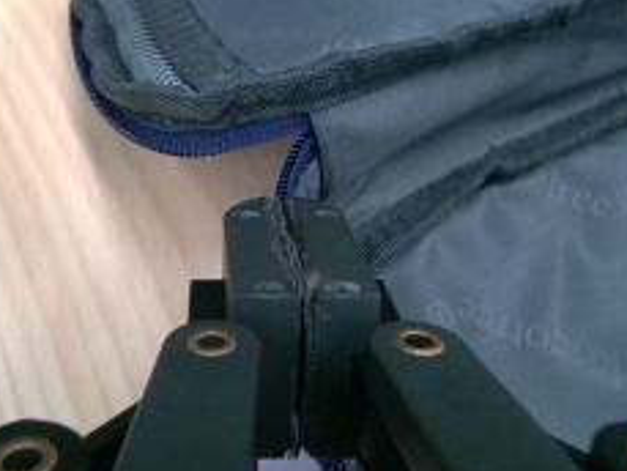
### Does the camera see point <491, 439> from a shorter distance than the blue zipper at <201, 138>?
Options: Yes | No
Yes

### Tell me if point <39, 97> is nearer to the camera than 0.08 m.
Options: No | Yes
No

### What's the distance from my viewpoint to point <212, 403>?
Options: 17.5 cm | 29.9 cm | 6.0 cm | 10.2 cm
6.0 cm

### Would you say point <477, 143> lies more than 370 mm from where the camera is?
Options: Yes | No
No

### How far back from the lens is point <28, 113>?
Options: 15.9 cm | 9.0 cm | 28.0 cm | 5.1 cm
15.9 cm

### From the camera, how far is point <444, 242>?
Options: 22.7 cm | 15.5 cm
15.5 cm

